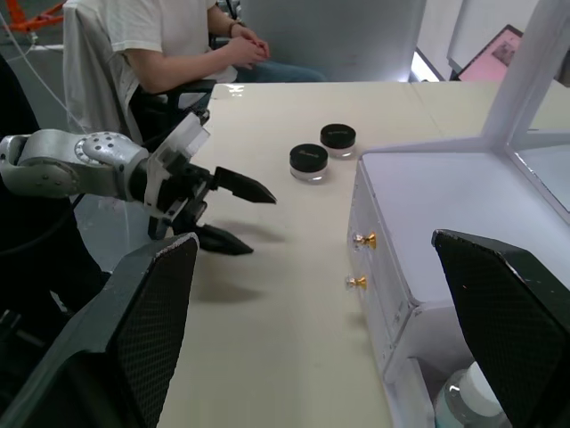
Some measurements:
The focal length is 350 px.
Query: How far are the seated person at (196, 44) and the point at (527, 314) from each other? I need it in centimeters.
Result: 111.8 cm
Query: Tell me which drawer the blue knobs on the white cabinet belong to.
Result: The knobs on the white cabinet are gold-coloured, not blue.
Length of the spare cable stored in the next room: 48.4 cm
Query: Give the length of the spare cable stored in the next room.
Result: 48.4 cm
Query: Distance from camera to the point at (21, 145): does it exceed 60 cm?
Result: no
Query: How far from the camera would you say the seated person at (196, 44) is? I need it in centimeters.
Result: 101.0 cm
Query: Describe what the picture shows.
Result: A robot arm with a dark two-fingered gripper reaches over a pale table holding two small round containers and a white cabinet, while a person sits in the background.
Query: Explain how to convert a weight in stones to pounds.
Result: Multiply the number of stones by 14 to get pounds.
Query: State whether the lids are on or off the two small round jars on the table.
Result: Both small jars have their lids on.
